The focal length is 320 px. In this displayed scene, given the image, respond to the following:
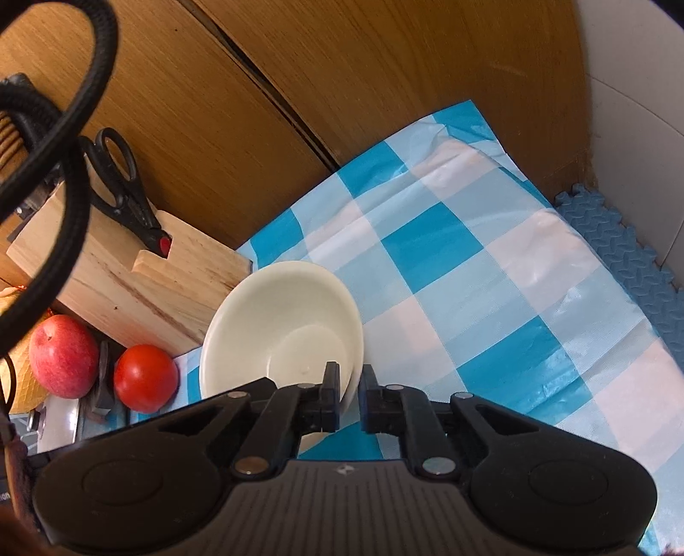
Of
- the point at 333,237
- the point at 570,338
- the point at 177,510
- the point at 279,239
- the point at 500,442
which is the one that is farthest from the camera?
the point at 279,239

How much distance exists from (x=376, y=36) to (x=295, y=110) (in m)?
0.097

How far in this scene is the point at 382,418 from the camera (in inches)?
3.71

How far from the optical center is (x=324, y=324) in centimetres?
18.9

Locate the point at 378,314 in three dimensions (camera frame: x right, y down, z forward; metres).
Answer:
(0.022, 0.012, 0.205)

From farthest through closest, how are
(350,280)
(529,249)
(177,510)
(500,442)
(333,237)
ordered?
(333,237), (350,280), (529,249), (500,442), (177,510)

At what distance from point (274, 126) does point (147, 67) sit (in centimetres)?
12.8

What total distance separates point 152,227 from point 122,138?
79 mm

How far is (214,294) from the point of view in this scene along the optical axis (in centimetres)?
25.2

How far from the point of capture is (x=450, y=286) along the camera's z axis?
0.619 ft

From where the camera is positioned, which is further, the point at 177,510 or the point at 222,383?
the point at 222,383

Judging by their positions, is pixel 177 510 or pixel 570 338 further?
pixel 570 338

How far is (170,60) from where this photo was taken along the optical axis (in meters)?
0.169

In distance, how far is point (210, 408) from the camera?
0.265 ft

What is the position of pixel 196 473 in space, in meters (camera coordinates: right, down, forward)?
(-0.028, 0.034, 0.049)

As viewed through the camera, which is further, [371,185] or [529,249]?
[371,185]

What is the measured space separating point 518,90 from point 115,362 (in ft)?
1.743

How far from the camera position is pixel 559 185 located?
0.411 meters

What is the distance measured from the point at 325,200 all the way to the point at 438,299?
0.501 ft

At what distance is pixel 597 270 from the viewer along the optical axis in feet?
0.463

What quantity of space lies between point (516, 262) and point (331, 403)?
0.142 meters

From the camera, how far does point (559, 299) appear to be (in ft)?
0.486

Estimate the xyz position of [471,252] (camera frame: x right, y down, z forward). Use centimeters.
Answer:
(8.1, -2.8, 19.1)
